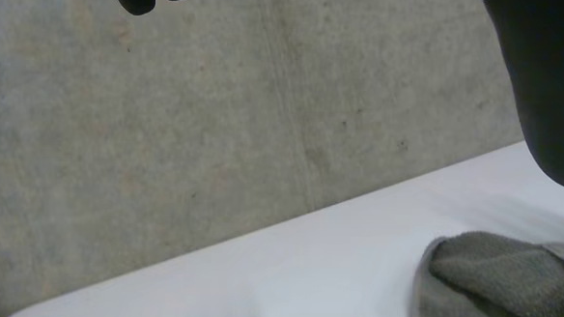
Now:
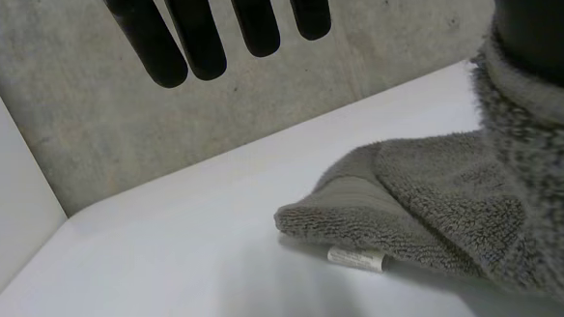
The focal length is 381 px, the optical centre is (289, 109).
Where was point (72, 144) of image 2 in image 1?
[13, 243]
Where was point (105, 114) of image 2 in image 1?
[55, 213]
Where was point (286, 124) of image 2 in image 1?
[240, 231]
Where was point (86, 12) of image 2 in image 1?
[51, 111]
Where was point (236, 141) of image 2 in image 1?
[188, 246]
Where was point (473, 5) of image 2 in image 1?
[420, 130]
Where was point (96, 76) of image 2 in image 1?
[51, 175]
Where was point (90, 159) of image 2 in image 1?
[30, 260]
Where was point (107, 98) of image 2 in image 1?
[60, 197]
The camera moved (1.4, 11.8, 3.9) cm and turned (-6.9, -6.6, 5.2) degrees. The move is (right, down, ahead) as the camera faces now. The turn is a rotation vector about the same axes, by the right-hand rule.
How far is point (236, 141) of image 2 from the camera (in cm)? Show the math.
In image 1: (188, 246)
Lens distortion: small
With the camera's turn undone = (188, 246) rotated by (6.9, 6.6, -5.2) degrees = (246, 200)
Disparity in y = 200 - 141 = 59 px
Pixels from centre = 200 - 109 = 91 px
Depth = (focal length * move down - pixels from centre * move ahead) / disparity = (381 * 11.8 - 91 * 3.9) / 59 = (4495.8 - 354.9) / 59 = 4140.9 / 59 = 70.2 cm
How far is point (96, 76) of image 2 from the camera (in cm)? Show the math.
In image 1: (51, 175)
Lens distortion: small
With the camera's turn undone = (51, 175) rotated by (6.9, 6.6, -5.2) degrees = (116, 144)
Disparity in y = 144 - 76 = 68 px
Pixels from centre = 144 - 109 = 35 px
Depth = (focal length * move down - pixels from centre * move ahead) / disparity = (381 * 11.8 - 35 * 3.9) / 68 = (4495.8 - 136.5) / 68 = 4359.3 / 68 = 64.1 cm
